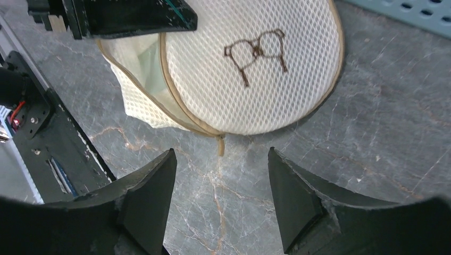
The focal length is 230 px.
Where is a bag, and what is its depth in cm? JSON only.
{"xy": [234, 77], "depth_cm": 20.1}
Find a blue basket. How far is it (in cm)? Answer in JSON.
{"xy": [425, 13], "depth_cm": 18.0}
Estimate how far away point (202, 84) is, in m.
0.201
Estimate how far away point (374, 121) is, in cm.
19.9
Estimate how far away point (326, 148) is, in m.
0.211
